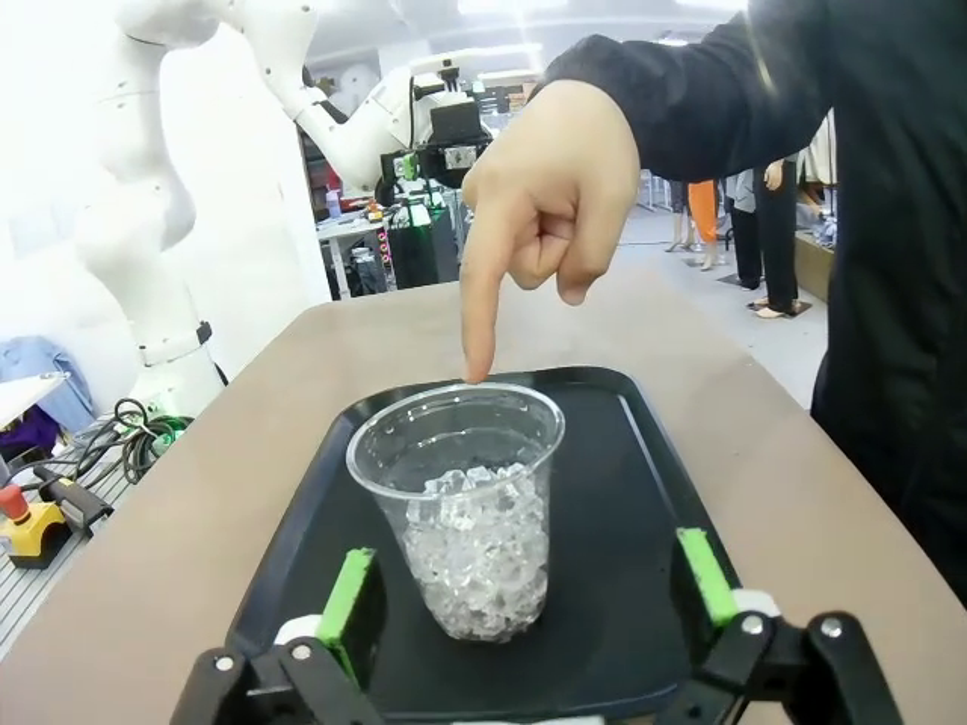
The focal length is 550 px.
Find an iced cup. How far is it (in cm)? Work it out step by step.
Pixel: (451, 461)
Edges: (436, 618), (461, 385)
Apparent size = √((461 - 436)² + (618 - 385)²) = 234 px
Real size ≈ 10.6 cm
Distance = focal length × real size / apparent size = 550 × 10.6 / 234 = 24.9 cm
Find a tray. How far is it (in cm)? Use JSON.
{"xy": [602, 653], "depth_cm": 21.7}
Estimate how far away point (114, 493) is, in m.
0.638
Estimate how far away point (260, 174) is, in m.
1.661
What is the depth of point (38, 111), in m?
1.521
